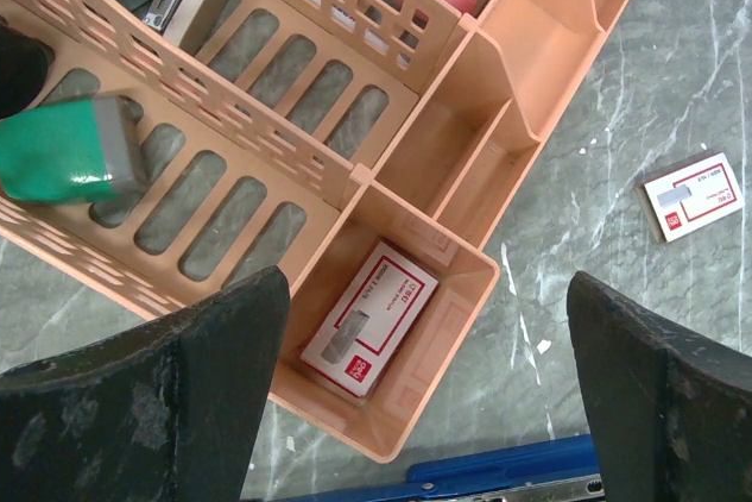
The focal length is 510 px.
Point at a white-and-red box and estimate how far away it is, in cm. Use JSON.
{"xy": [348, 352], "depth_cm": 24.9}
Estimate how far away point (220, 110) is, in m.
0.220
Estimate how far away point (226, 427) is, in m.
0.108
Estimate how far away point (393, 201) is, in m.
0.196
